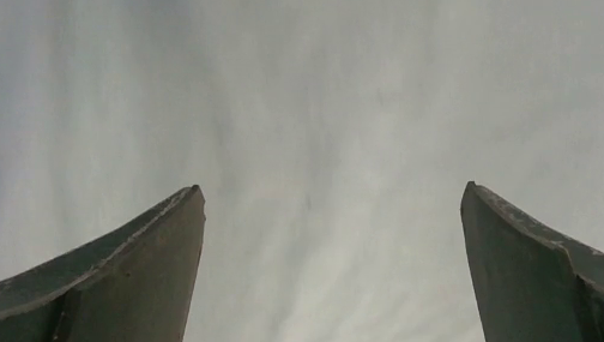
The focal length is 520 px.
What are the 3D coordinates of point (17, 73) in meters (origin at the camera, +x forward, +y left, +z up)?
(0.208, 0.111, 0.038)

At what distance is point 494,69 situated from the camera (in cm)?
27.2

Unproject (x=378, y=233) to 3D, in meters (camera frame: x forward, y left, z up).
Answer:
(0.297, -0.044, -0.035)

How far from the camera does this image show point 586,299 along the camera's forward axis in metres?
0.07

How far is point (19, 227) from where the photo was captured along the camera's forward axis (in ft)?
0.77

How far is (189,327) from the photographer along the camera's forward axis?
0.937 ft

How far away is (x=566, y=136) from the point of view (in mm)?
309

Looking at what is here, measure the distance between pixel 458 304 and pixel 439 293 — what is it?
0.067 feet

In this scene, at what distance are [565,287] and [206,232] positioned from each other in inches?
8.00

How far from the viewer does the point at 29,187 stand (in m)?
0.23

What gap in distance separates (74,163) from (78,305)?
16.5cm

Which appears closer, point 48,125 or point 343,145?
point 48,125

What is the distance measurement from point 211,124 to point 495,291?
157 millimetres

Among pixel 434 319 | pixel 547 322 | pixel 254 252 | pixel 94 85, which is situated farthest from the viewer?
pixel 434 319

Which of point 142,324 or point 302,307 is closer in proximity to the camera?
point 142,324

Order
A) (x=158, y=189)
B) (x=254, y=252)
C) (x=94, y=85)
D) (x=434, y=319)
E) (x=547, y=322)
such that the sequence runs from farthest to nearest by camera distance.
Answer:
1. (x=434, y=319)
2. (x=254, y=252)
3. (x=158, y=189)
4. (x=94, y=85)
5. (x=547, y=322)

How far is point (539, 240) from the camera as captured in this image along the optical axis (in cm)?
9.8

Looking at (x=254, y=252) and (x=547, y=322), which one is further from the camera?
(x=254, y=252)

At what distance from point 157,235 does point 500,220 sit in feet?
0.24

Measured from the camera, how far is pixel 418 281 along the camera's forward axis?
1.060ft

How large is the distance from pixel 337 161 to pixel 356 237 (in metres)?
0.05

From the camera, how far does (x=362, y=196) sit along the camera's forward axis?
282 millimetres

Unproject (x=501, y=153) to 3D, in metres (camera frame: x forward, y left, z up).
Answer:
(0.299, -0.118, 0.011)
